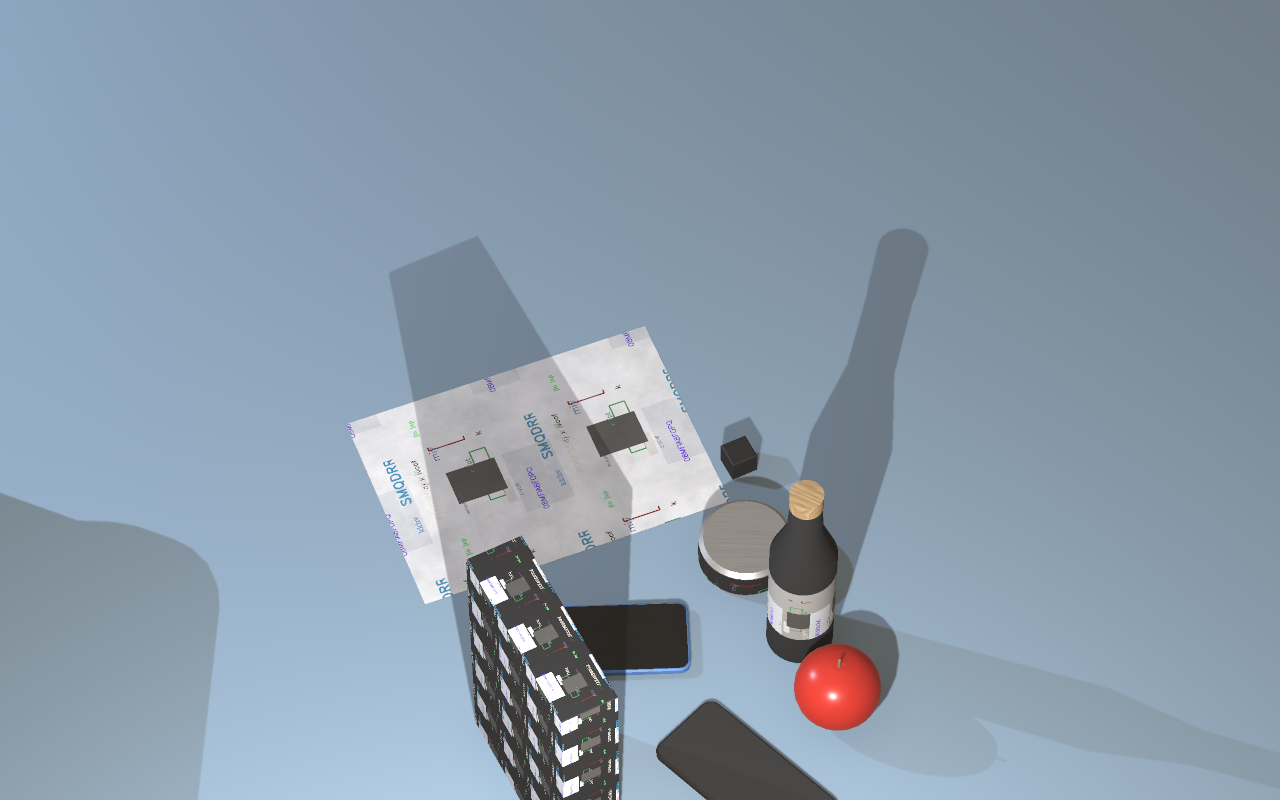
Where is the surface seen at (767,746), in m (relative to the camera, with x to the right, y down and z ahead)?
(0.112, 0.305, 4.138)

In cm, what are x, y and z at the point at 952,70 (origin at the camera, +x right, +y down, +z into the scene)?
(30.4, -32.0, 457.0)

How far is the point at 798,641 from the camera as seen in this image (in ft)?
13.66

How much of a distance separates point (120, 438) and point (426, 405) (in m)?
0.28

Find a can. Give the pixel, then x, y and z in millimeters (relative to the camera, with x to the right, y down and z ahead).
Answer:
[738,545], at (89, 131, 4224)

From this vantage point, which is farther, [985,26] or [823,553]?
[985,26]

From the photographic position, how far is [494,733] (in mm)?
4106

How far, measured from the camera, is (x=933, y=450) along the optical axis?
170.18 inches

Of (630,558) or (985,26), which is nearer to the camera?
(630,558)

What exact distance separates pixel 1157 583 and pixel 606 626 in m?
0.50

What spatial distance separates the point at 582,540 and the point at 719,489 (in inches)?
5.38

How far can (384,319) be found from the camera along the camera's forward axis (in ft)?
14.45

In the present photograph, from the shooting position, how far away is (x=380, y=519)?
4.28 meters

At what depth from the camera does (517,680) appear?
3.94m

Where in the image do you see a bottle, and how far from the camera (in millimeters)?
[802, 578], 4079 millimeters

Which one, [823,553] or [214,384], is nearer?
[823,553]

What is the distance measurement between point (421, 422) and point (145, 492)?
262mm

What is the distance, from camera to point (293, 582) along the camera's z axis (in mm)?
4243

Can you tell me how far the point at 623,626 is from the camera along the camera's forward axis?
4207 mm
